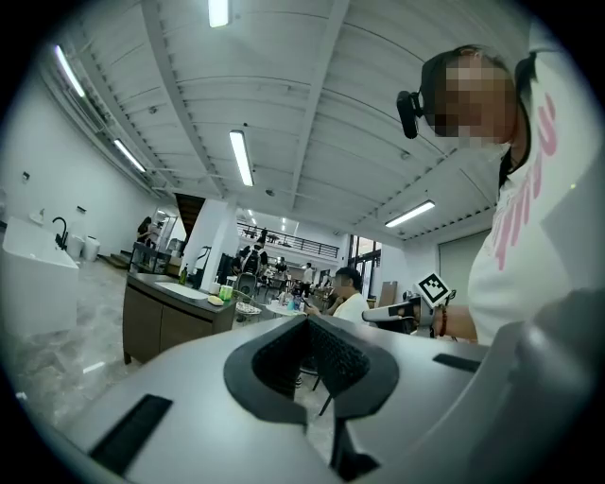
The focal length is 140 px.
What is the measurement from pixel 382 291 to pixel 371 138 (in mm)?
4516

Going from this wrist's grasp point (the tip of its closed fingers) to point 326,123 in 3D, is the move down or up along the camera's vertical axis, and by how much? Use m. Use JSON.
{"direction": "up", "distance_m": 1.540}

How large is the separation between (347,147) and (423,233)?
11.363 feet

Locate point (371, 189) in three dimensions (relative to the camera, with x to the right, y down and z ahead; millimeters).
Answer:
(1259, -1014, 2430)

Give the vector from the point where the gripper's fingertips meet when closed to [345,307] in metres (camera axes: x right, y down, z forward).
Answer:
(0.325, 0.456, 0.944)

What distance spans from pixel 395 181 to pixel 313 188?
1.560 metres

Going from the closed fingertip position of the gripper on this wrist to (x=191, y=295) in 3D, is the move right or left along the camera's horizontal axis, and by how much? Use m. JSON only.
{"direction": "left", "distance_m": 0.794}

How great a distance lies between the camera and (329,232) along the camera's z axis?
5.886 m

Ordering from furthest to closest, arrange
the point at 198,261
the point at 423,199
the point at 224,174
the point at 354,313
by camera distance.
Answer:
the point at 198,261
the point at 224,174
the point at 423,199
the point at 354,313

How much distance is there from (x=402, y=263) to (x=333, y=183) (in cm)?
348.2

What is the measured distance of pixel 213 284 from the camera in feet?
3.513

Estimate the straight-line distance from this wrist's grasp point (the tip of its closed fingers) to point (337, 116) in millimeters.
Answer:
2007

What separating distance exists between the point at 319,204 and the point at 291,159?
4.746ft

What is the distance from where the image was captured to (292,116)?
1.434 m

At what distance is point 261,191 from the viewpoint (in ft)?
10.781

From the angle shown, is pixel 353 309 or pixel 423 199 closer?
pixel 353 309

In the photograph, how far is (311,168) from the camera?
2.299 metres

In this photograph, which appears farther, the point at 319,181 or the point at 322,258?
the point at 322,258

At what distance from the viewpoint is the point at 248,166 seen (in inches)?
81.21

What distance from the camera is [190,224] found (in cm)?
439.7

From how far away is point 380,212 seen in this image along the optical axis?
2959mm

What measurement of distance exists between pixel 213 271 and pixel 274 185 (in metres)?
2.426

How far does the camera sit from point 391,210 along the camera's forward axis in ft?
9.152

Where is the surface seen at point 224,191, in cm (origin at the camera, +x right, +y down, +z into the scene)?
(-212.0, -140.5, 342.2)

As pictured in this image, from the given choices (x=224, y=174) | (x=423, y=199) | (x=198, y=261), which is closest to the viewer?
(x=423, y=199)

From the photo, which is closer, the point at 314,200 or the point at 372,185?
the point at 372,185

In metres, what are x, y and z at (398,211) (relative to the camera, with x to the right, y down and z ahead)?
(2.080, -0.712, 2.759)
